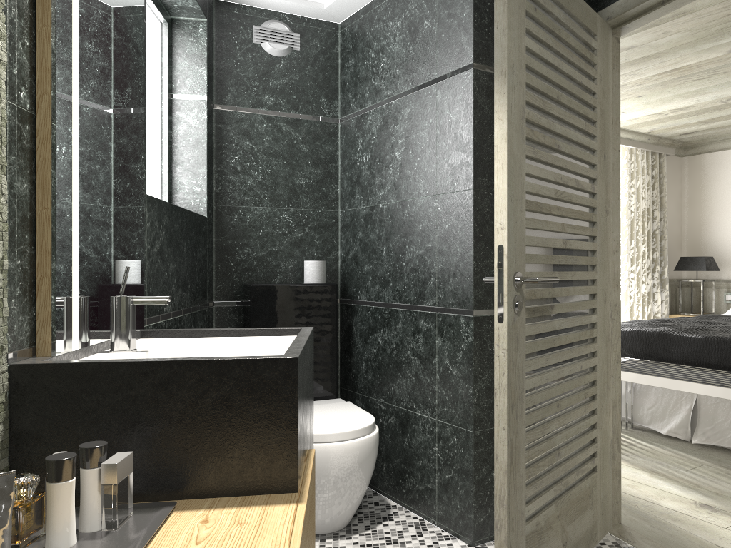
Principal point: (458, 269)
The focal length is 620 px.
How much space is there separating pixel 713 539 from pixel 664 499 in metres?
0.50

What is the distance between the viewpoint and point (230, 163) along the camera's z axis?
3589mm

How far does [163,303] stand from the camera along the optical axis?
1.79m

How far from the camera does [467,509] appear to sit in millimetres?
2858

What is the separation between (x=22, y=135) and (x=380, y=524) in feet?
7.74

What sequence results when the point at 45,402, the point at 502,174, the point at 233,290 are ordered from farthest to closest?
1. the point at 233,290
2. the point at 502,174
3. the point at 45,402

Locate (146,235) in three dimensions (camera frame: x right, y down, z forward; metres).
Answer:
(-1.17, -0.13, 2.34)

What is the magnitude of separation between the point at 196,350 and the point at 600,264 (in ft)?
5.78

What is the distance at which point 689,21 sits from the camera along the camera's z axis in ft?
12.6

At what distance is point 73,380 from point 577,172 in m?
1.98

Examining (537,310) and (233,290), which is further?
(233,290)

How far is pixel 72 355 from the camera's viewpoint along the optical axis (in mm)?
1586

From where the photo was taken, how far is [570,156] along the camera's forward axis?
2648 mm

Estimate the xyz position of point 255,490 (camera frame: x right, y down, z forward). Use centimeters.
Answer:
(-48, 52, 147)

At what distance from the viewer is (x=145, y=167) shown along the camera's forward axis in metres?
2.32

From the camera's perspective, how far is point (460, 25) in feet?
9.53

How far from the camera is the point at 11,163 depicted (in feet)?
4.55

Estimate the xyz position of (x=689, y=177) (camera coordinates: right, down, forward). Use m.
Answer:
(2.90, -1.16, 7.85)

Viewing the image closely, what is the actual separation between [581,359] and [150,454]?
5.99 feet

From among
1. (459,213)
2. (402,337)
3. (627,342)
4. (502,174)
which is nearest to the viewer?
(502,174)

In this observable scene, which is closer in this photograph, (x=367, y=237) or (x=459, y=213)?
(x=459, y=213)

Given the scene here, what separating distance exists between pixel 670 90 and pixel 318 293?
3546 millimetres

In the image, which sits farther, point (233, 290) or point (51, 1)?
point (233, 290)
